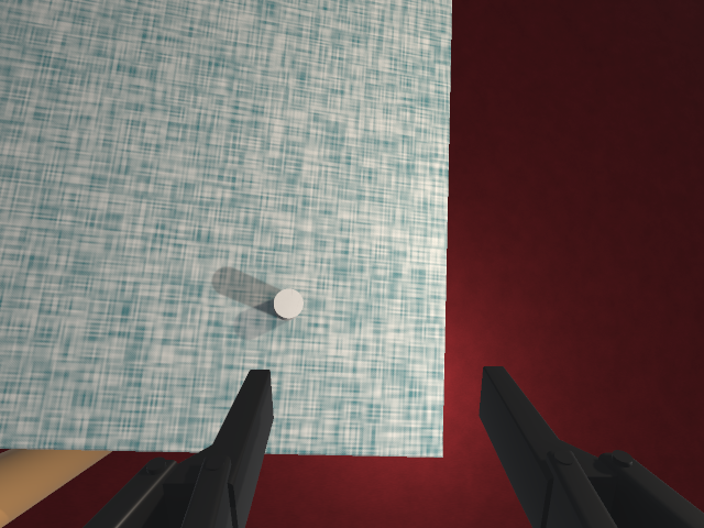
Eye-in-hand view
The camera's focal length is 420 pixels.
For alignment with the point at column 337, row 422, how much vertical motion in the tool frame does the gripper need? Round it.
down by 20 centimetres
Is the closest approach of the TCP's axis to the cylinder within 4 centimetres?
no
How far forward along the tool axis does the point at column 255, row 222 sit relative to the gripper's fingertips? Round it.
33 centimetres
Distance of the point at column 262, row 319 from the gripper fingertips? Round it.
31 centimetres
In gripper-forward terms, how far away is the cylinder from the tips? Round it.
25 centimetres
